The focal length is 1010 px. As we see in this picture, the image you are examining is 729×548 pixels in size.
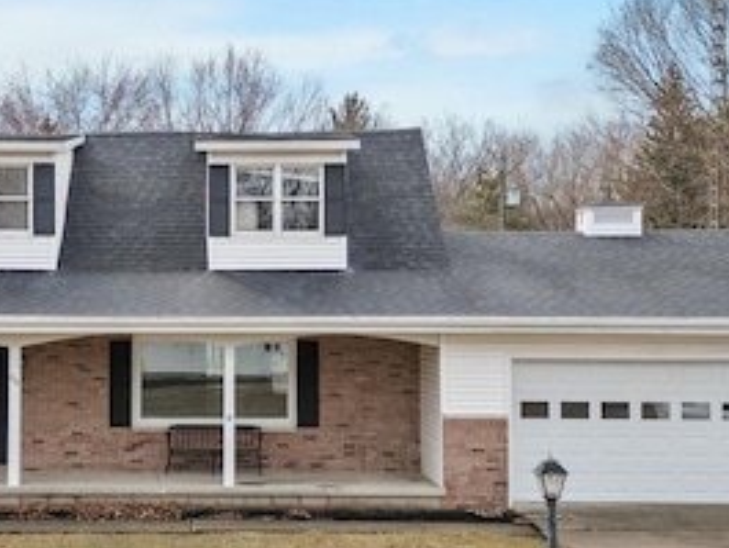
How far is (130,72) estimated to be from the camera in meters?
36.7

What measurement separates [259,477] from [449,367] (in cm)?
308

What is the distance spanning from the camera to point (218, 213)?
14989 mm

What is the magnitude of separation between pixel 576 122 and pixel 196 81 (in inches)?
582

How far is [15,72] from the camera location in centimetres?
3593

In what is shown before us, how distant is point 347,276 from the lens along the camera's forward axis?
14809 millimetres

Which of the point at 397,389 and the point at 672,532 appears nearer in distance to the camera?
the point at 672,532

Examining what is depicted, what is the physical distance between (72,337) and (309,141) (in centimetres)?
450

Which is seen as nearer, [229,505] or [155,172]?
[229,505]

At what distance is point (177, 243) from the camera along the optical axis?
15204 millimetres

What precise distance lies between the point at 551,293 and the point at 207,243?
4.96 meters

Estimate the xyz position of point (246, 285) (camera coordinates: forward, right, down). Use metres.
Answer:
(14.37, -1.72, 0.16)

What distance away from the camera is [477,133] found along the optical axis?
4386cm

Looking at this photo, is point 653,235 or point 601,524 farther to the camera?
point 653,235

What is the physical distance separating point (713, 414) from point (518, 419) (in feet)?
8.42

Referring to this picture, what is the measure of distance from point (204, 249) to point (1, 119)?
23.5 meters

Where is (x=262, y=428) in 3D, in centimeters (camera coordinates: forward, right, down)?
(1474, -152, 226)

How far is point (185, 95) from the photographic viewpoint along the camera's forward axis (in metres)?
37.0

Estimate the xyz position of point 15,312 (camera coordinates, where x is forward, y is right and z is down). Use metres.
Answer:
(12.80, -4.61, 0.51)

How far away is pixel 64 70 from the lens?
36.7 meters

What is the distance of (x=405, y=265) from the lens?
15.2m
